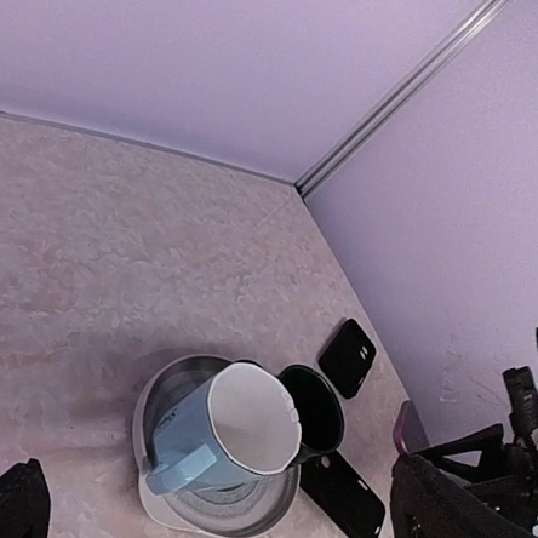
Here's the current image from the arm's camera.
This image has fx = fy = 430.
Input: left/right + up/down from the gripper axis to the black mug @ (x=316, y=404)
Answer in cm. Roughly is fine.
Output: 10 cm right; 20 cm down
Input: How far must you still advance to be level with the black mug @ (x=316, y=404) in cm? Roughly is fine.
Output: About 24 cm
